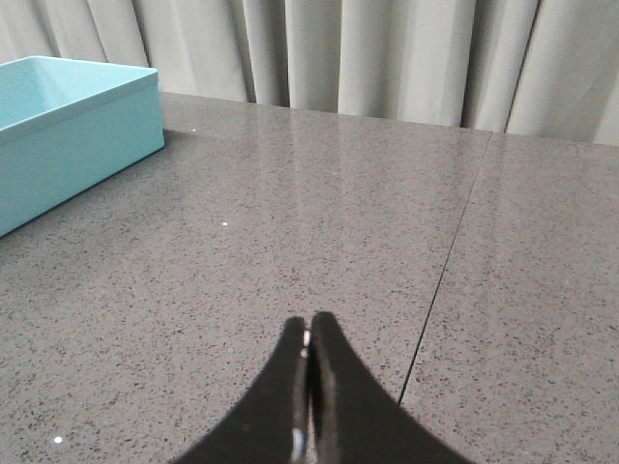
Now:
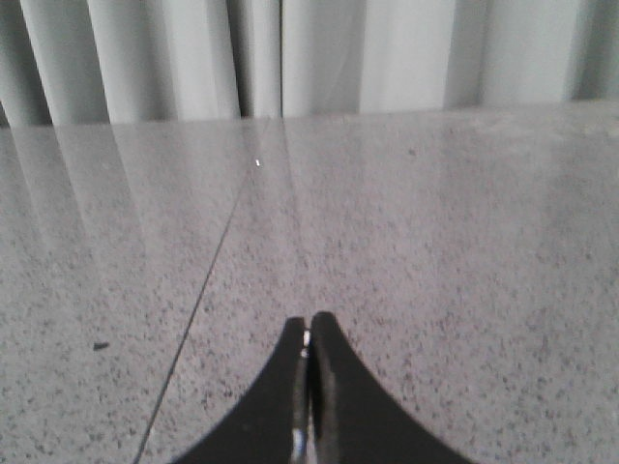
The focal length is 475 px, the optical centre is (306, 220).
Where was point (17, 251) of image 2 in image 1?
[268, 261]
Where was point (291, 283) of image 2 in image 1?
[498, 375]
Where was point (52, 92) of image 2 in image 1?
[293, 80]
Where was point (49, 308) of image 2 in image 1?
hidden
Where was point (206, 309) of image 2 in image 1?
[418, 379]
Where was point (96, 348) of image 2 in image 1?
hidden
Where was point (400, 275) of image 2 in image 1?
[614, 402]
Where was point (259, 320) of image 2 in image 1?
[465, 409]
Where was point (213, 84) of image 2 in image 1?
[440, 94]
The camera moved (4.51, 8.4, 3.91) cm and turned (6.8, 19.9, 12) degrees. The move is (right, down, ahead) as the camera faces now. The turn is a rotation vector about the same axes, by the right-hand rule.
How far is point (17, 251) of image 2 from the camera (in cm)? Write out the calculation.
Same point in image 1: (268, 261)
Lens distortion: small
With the camera's turn undone = (268, 261) rotated by (-6.8, -19.9, -12) degrees = (106, 352)
Parallax in y = 352 - 251 = 101 px
Pixels from centre = 352 - 220 = 132 px
Depth = (focal length * move down - pixels from centre * move ahead) / parallax = (475 * 8.4 - 132 * 3.91) / 101 = (3990 - 516.12) / 101 = 3473.88 / 101 = 34.4 cm
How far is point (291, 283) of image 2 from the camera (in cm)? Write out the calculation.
Same point in image 1: (498, 375)
Lens distortion: small
With the camera's turn undone = (498, 375) rotated by (-6.8, -19.9, -12) degrees = (360, 398)
Parallax in y = 398 - 283 = 115 px
Pixels from centre = 398 - 220 = 178 px
Depth = (focal length * move down - pixels from centre * move ahead) / parallax = (475 * 8.4 - 178 * 3.91) / 115 = (3990 - 695.98) / 115 = 3294.02 / 115 = 28.6 cm
